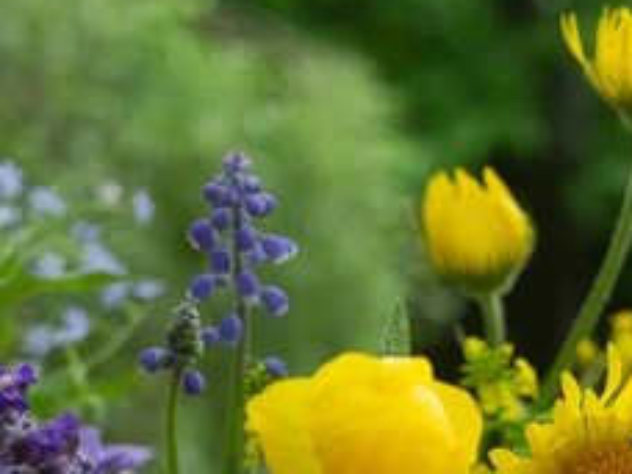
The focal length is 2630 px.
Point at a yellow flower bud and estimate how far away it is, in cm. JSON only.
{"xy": [370, 444], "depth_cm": 44.0}
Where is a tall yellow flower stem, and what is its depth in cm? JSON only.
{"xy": [608, 261], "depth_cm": 50.8}
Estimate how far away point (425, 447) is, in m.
0.442
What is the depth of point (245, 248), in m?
0.491
